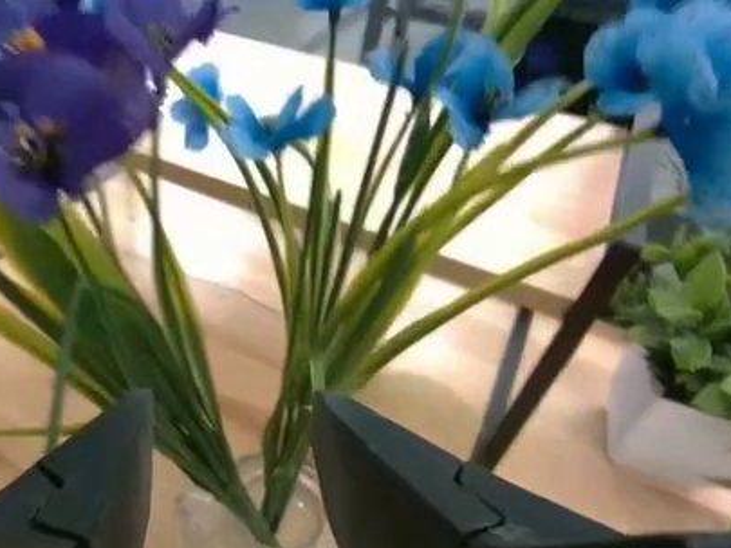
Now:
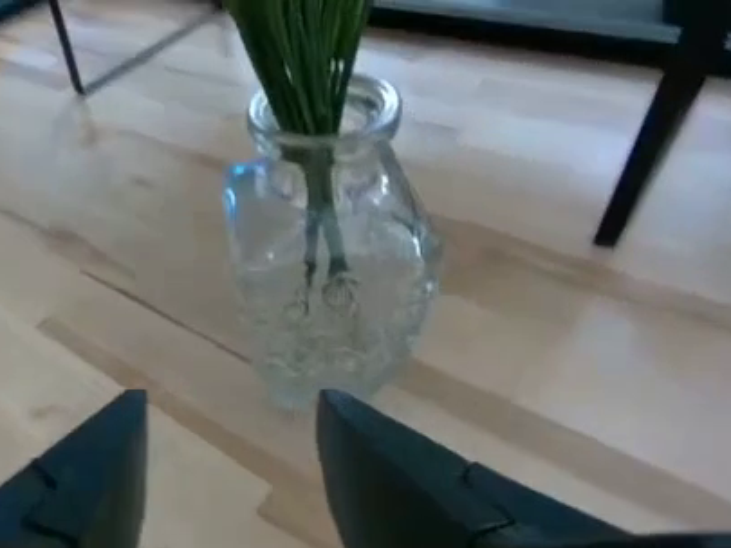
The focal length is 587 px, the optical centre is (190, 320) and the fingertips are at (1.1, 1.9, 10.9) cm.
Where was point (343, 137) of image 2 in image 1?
[290, 538]
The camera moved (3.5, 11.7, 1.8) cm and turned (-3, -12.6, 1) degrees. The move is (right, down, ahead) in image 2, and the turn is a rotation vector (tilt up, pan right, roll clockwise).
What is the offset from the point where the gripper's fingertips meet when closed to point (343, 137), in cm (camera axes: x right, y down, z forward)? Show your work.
Match in image 1: (290, 538)
Lens distortion: small
Corrected for the turn = (290, 538) rotated by (3, 12.6, -1) degrees = (431, 513)
Disparity in y = 513 - 137 = 376 px
Pixels from centre = 513 - 320 = 193 px
Depth = (focal length × move down - pixels from centre × move ahead) / disparity = (587 × 11.7 - 193 × 1.8) / 376 = (6867.9 - 347.4) / 376 = 6520.5 / 376 = 17.3 cm
Right of the camera = (x - centre x) × depth / focal length = (343 - 190) × 17.3 / 587 = 4.5 cm
Down from the camera = (y - centre y) × depth / focal length = (137 - 320) × 17.3 / 587 = -5.4 cm
Offset = (right, down, depth) - fingertips = (4.5, -5.4, 17.3) - (1.1, 1.9, 10.9) = (3.4, -7.3, 6.4) cm
Between the fingers? no
